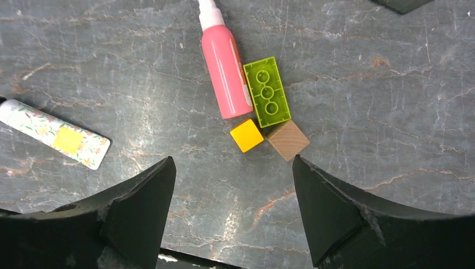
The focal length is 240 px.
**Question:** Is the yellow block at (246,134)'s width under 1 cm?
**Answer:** no

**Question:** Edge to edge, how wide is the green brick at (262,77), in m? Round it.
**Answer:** Looks like 0.03 m.

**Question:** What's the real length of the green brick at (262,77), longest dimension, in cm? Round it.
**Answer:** It's about 7 cm long.

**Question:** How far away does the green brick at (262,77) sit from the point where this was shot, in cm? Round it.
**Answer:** Roughly 24 cm from the viewpoint.

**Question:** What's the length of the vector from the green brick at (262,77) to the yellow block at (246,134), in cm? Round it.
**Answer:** Just about 6 cm.

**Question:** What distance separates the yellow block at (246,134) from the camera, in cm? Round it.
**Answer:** Depth: 24 cm.

